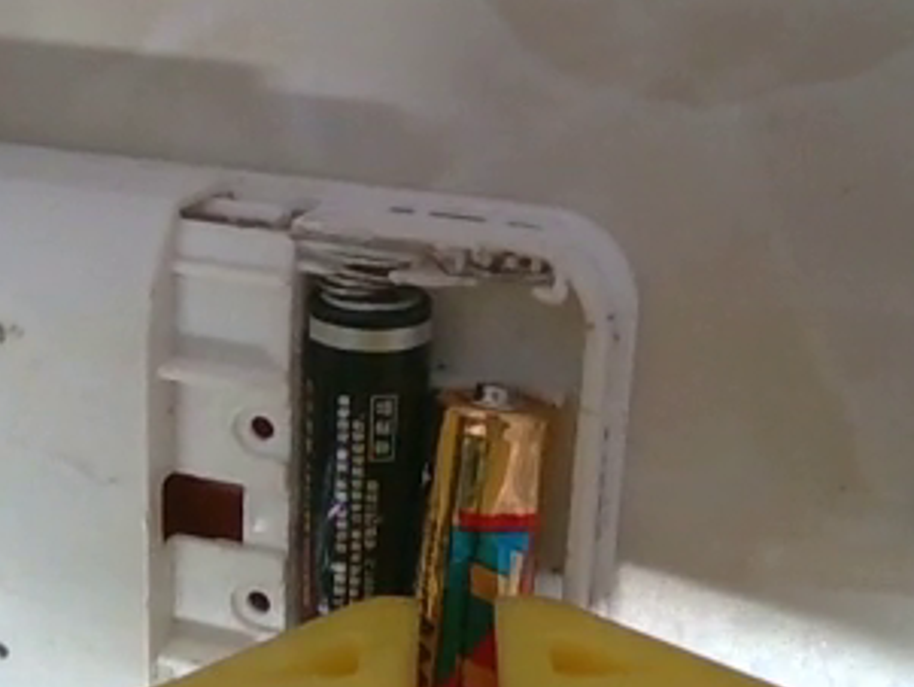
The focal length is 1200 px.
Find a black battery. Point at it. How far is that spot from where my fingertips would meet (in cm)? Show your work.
Where the fingertips would meet: pixel (458, 656), depth ≈ 9.3 cm
Black battery: pixel (365, 335), depth ≈ 9.5 cm
Ahead = object depth − fingertip depth = 9.5 − 9.3 = 0.2 cm
Right of the fingertips ≈ -0.7 cm
Down from the fingertips ≈ -2.5 cm
Straight-line distance = √(ahead² + right² + down²) = √(0.2² + (-0.7)² + (-2.5)²) = 2.6 cm
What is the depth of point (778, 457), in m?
0.099
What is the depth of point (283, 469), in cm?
9.8
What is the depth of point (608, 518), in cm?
10.4
